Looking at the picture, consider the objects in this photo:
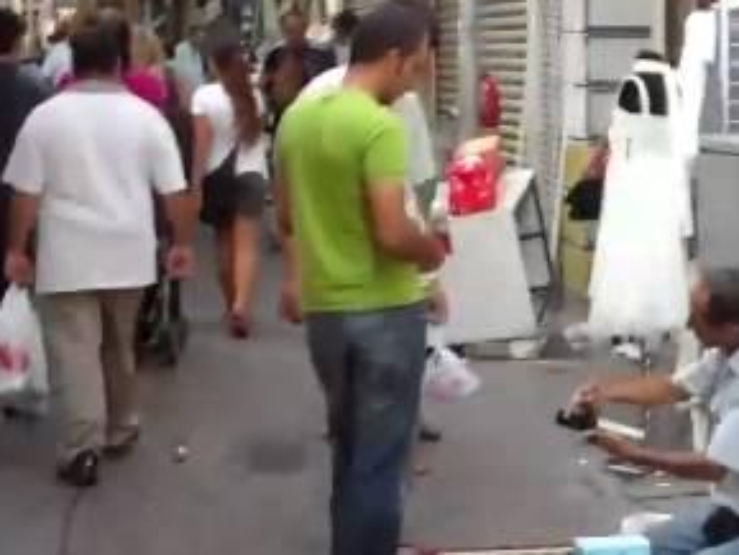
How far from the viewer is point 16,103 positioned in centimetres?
902

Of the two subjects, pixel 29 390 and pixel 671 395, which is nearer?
pixel 671 395

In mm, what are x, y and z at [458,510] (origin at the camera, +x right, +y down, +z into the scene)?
(333, 865, 7953)

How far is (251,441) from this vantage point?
9.34m

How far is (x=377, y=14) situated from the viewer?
6210 mm

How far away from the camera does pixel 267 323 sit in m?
13.1

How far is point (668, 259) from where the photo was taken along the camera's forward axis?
8519 mm

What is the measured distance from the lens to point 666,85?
342 inches

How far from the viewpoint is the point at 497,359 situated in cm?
1117

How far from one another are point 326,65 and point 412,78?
831 cm

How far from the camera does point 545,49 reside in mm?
13190

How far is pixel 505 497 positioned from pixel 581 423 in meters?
1.42

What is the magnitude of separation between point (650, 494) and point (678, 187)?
1275 millimetres

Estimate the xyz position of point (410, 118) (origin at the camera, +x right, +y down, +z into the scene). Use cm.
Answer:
(17, -66, 886)

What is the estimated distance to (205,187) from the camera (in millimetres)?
11410

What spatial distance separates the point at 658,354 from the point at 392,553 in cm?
325

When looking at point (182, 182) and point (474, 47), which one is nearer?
point (182, 182)

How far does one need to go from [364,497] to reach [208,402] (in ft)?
13.6

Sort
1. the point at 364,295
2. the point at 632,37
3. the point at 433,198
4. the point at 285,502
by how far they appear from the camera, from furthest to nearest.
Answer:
the point at 632,37, the point at 433,198, the point at 285,502, the point at 364,295

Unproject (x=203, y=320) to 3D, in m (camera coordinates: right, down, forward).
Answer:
(-1.02, 0.27, 13.14)

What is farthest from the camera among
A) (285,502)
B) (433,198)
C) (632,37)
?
(632,37)

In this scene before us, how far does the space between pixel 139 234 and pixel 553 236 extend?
476 cm

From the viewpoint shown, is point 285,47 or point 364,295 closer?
point 364,295
